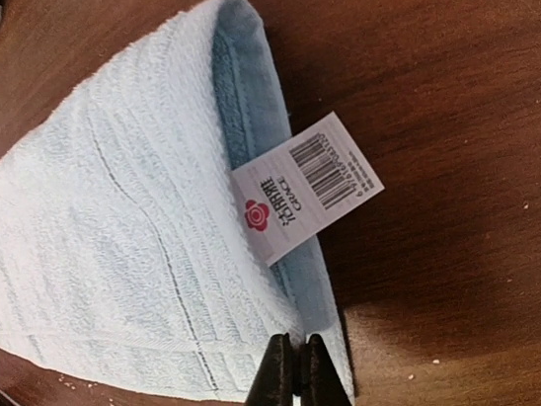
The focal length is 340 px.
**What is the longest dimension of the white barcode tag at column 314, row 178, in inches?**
1.6 inches end to end.

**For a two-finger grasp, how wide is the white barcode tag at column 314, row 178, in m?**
My estimate is 0.028 meters.

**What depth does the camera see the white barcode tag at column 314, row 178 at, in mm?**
It's 101 millimeters away.

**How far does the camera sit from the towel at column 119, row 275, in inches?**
Maybe 5.3 inches.

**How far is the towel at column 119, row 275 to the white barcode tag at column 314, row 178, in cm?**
About 10.4 centimeters, straight-line.

